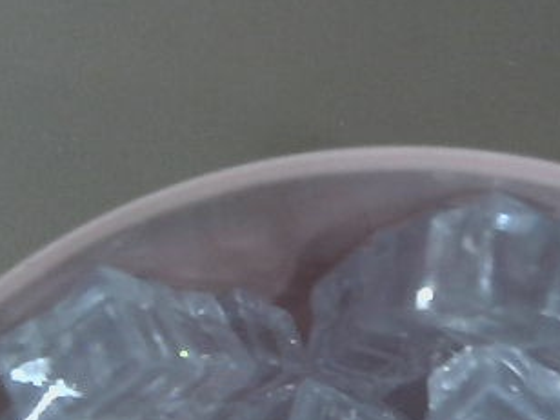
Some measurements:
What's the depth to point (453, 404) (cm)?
I'd say 15.3 cm.
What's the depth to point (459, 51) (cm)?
I'd say 21.5 cm.
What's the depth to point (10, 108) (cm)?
I'd say 23.5 cm.
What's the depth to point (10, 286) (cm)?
I'd say 14.2 cm.
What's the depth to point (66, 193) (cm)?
I'd say 23.3 cm.
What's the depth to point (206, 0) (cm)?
I'd say 22.6 cm.
